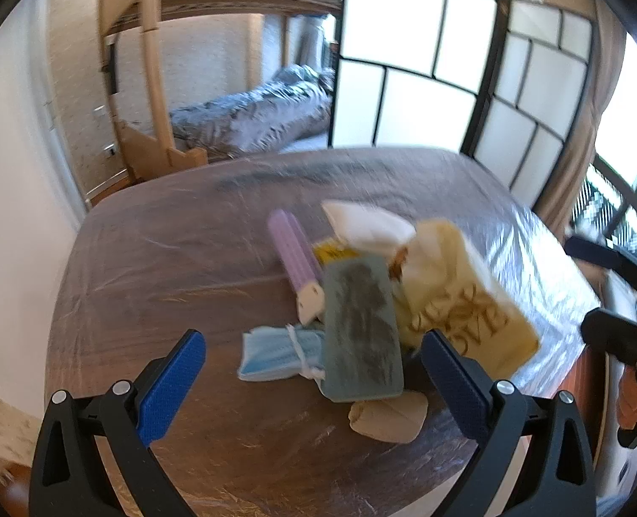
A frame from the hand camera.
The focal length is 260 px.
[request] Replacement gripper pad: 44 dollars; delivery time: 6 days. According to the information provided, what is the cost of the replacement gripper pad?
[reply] The replacement gripper pad costs 44 dollars.
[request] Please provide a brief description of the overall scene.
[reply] A pile of assorted items, including a purple object, a face mask, a greyish-green rectangular object and a crumpled yellowish bag, lies on a plastic-covered brown table. Black gripper jaws with blue pads extend into view from the bottom. A bed and paneled screens are visible in the background.
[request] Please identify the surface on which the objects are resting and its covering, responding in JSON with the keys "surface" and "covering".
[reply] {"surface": "brown table", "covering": "clear plastic sheet"}
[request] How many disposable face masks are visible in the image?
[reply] One face mask.
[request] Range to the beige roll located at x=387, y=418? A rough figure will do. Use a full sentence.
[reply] Judging by eye, the beige roll located at x=387, y=418 is 125 mm from the camera.
